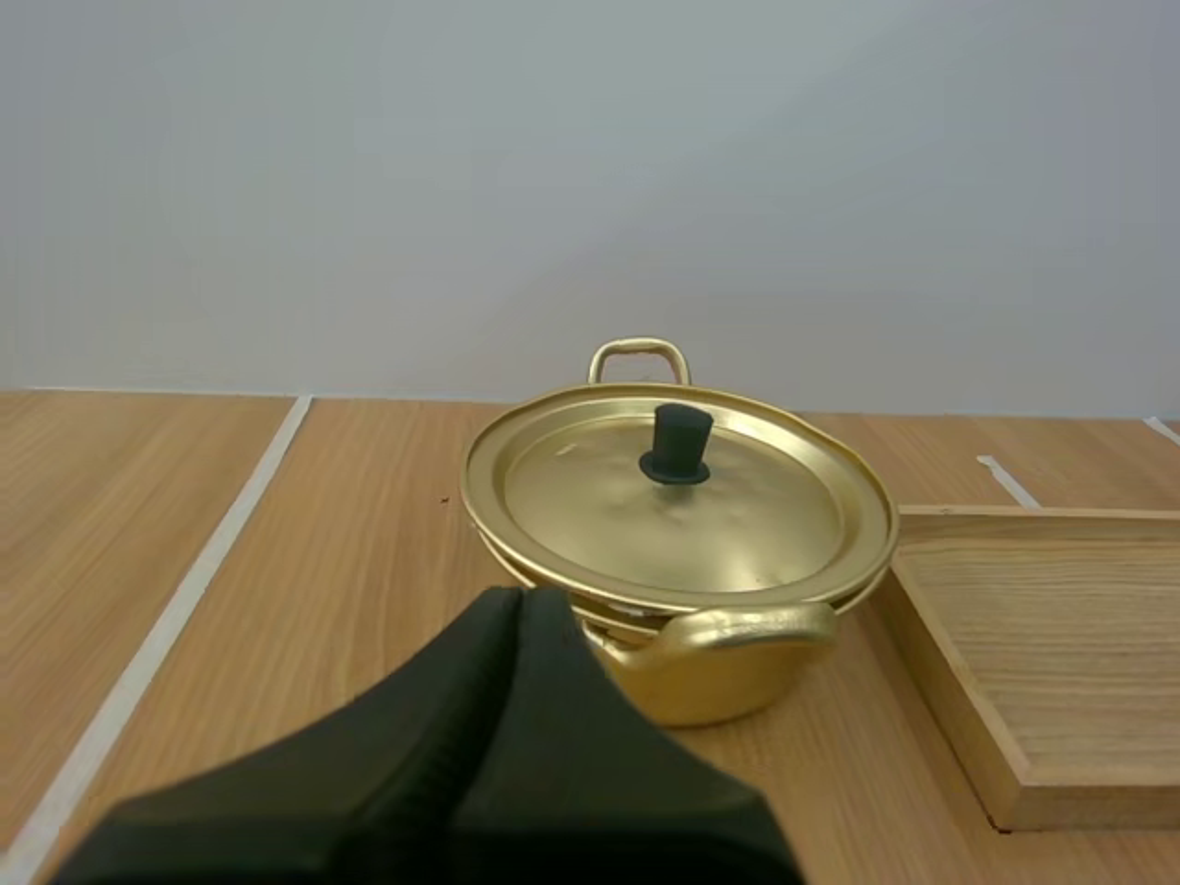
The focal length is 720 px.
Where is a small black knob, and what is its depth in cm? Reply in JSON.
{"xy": [677, 445], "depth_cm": 27.0}
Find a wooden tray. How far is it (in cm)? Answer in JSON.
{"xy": [959, 683], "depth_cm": 26.8}
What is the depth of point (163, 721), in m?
0.259
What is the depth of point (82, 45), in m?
0.370
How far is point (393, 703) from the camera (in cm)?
7.7
